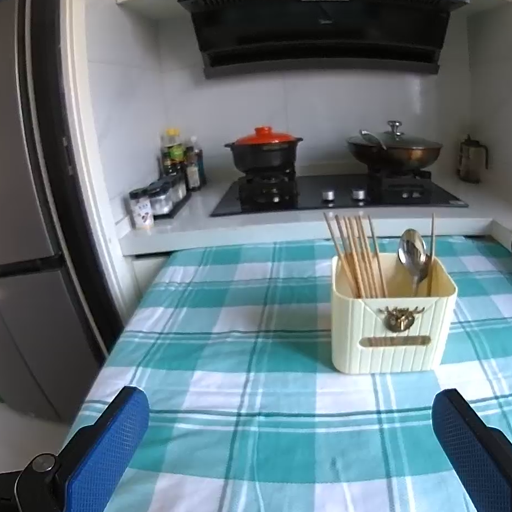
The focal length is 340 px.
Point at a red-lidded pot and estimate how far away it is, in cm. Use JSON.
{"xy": [262, 151], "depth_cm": 97.1}
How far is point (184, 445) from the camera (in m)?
0.374
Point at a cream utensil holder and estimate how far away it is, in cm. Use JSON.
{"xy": [402, 333], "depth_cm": 41.9}
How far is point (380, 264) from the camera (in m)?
0.500
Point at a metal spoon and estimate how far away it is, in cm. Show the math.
Position in the image: (411, 249)
Edge pixels: (405, 230), (420, 282)
Span in the image = √((420 - 405)² + (282 - 230)²) = 54 px
Physical span ≈ 8.1 cm
Distance from the camera = focal length · physical span / span in the image = 340 · 8.1 / 54 = 51.0 cm
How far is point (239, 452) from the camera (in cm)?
36.5
